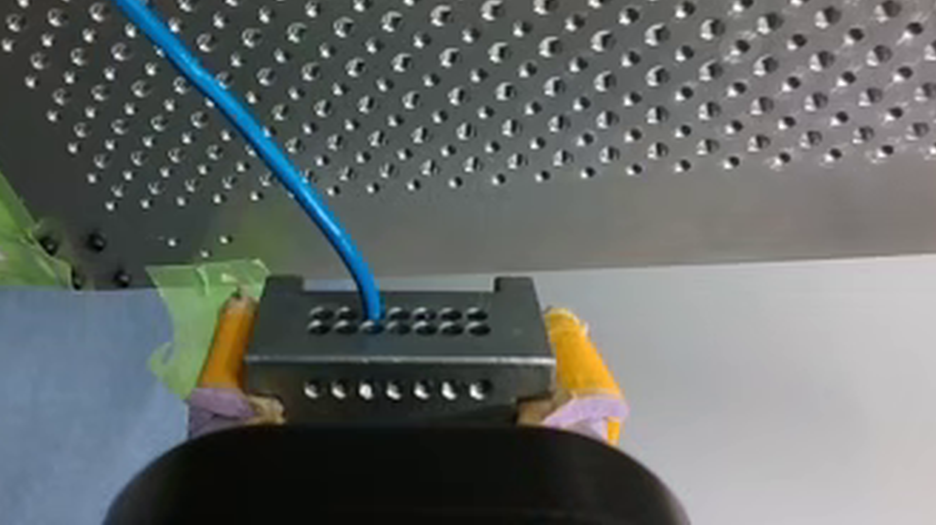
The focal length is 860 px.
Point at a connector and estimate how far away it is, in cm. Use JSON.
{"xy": [395, 335], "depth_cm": 11.7}
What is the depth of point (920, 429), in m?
0.773
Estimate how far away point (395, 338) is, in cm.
11.7
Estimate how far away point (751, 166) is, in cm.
37.3
